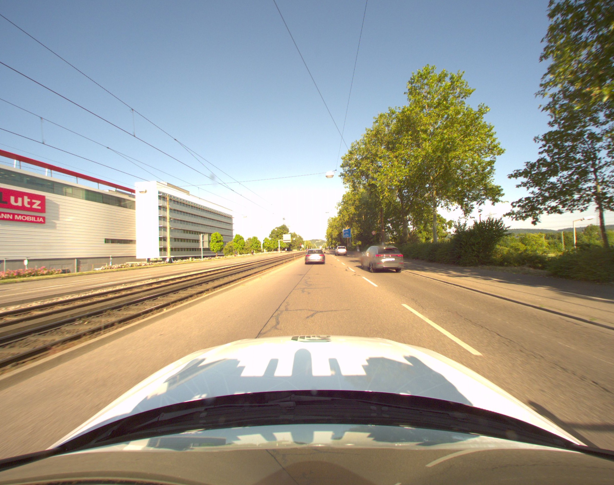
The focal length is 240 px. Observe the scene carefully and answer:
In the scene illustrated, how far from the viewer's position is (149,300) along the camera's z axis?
897 cm

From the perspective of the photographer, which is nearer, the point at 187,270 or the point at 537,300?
the point at 537,300

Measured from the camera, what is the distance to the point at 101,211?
7709 centimetres

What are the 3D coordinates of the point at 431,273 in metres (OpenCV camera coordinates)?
(7.00, 1.72, 13.40)

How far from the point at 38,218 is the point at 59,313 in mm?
80260

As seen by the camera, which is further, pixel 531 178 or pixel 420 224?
pixel 420 224

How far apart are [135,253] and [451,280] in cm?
9202

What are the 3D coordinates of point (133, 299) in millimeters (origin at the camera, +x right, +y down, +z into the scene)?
(-6487, 2121, 8973)

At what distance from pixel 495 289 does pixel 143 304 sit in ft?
40.2

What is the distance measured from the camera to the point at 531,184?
32.6 ft

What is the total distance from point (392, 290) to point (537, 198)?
26.5 feet

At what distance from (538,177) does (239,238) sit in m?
72.7

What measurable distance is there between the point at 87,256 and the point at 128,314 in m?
88.8

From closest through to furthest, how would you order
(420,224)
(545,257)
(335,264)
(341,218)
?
(545,257)
(335,264)
(420,224)
(341,218)

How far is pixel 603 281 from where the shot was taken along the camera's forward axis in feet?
27.0

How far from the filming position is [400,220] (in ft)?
112

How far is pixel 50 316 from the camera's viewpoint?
21.3 ft

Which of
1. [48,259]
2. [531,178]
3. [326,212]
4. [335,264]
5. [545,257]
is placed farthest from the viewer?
[48,259]

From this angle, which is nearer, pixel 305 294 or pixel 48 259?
pixel 305 294

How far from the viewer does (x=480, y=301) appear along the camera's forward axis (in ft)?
22.3

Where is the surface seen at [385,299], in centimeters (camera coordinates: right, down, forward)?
(230, 165, 696)

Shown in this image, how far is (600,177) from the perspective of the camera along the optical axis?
9368 mm

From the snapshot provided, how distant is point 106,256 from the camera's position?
7813 centimetres
